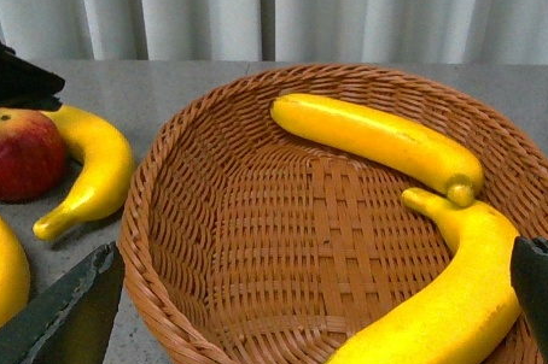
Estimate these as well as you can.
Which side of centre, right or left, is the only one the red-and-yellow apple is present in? Left.
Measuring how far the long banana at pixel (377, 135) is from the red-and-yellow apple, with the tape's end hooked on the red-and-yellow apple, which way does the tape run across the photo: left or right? Right.
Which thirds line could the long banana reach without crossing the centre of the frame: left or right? Right.
